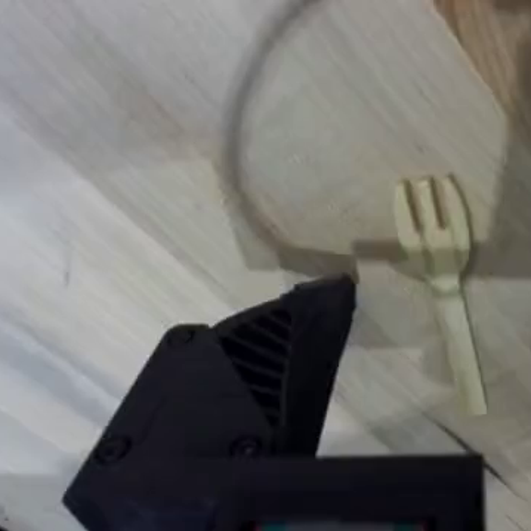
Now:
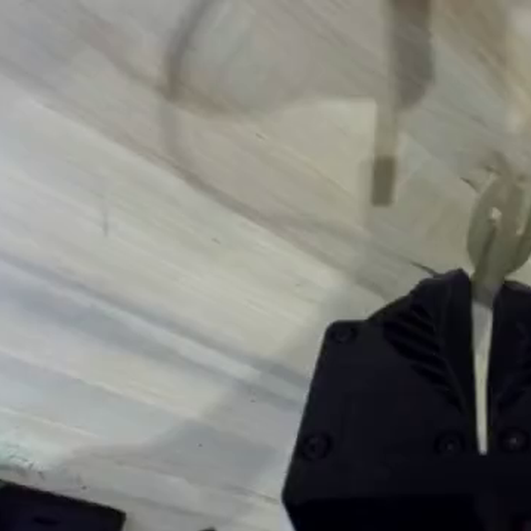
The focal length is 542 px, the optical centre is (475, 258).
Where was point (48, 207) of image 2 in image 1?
[3, 237]
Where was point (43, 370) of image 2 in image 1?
out of view
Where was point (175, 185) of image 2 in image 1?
[157, 255]
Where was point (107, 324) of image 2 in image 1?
[52, 375]
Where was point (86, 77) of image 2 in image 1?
[69, 103]
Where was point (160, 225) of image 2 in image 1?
[132, 293]
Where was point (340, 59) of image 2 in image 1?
[407, 168]
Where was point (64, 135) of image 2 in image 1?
[32, 163]
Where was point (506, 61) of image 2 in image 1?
out of view
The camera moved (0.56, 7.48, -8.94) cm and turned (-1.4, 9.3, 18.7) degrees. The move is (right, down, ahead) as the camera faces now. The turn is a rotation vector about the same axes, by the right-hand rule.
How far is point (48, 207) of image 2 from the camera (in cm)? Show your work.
Same point in image 1: (3, 237)
Lens distortion: small
With the camera's turn undone = (3, 237) rotated by (1.4, -9.3, -18.7) degrees = (-155, 414)
Parallax in y = 414 − 207 = 207 px
Pixels from centre = 414 − 258 = 156 px
Depth = (focal length × move down − pixels from centre × move ahead) ÷ parallax = (542 × 7.48 − 156 × (-8.94)) ÷ 207 = (4054.16 − (-1394.64)) ÷ 207 = 5448.8 ÷ 207 = 26.3 cm
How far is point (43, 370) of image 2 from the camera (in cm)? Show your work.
Same point in image 1: out of view, so can't triangulate
Estimated depth ≈ 30.8 cm
